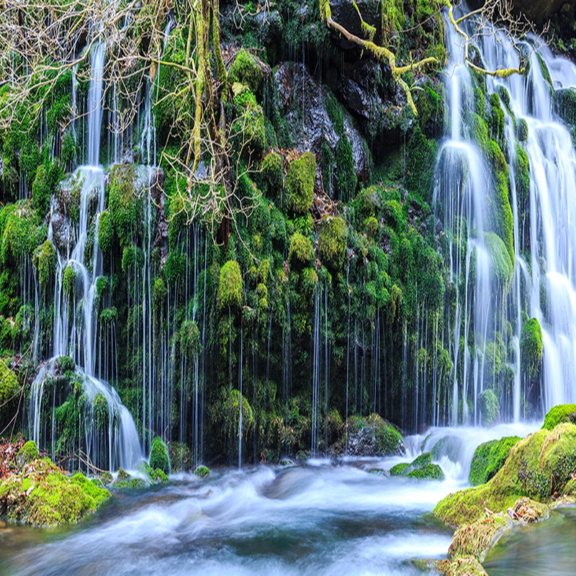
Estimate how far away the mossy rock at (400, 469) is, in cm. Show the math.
Opposite edges: (389, 471), (410, 466)
Actual size ≈ 33.8 cm
Size in pixels = √((410 - 389)² + (471 - 466)²) = 22 px
Focal length ≈ 510 px
Depth = focal length · actual size / size in pixels = 510 · 33.8 / 22 = 783.5 cm
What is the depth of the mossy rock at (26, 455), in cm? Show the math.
Opposite edges: (32, 440), (19, 467)
Actual size ≈ 36.3 cm
Size in pixels = √((32 - 19)² + (467 - 440)²) = 30 px
Depth = focal length · actual size / size in pixels = 510 · 36.3 / 30 = 617.1 cm
